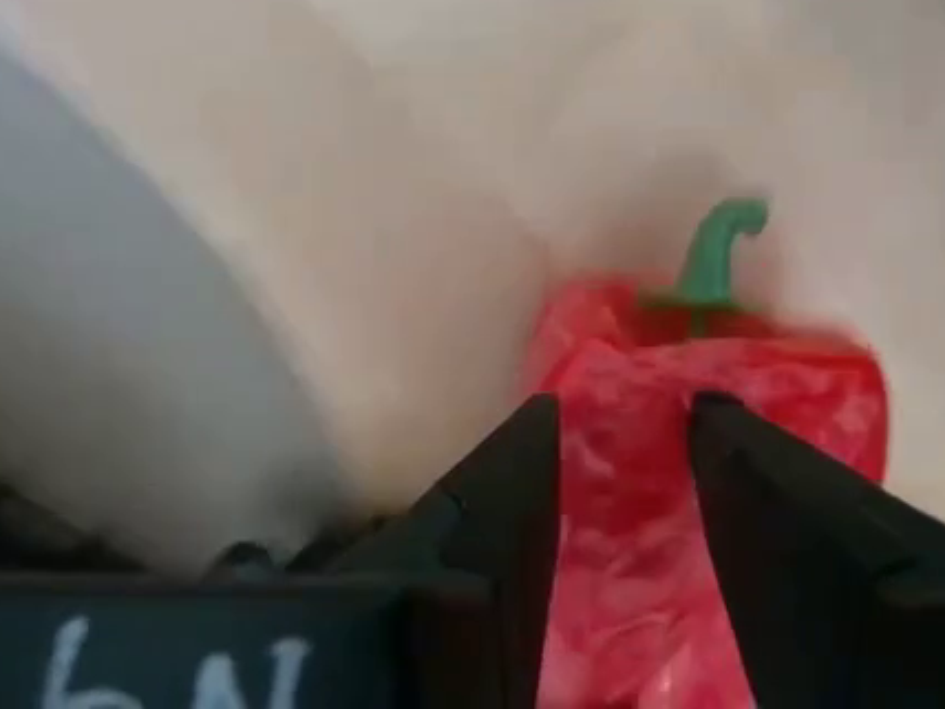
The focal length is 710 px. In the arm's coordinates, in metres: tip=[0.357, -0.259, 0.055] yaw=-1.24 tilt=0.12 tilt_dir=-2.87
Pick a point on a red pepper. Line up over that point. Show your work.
Red pepper: at (634, 347)
Where the gripper would land: (619, 417)
Offset right in the picture ≈ 0.004 m
Offset up in the picture ≈ 0.007 m
Picture right, in the arm's axes = (cos(yaw), sin(yaw)) = (cos(-1.24), sin(-1.24)) = (0.325, -0.946)
Picture up, in the arm's axes = (-sin(yaw), cos(yaw)) = (0.946, 0.325)
Move = offset right * picture right + offset up * picture up = 0.004 * (0.325, -0.946) + 0.007 * (0.946, 0.325) = (0.008, -0.002) m
New position = tip + move = (0.357, -0.259) + (0.008, -0.002) = (0.365, -0.261) m
Length of the move = sqrt(0.008^2 + (-0.002)^2) = 0.008 m
Already lined up (within 0.02 m)? 0.008 < 0.02, so yes
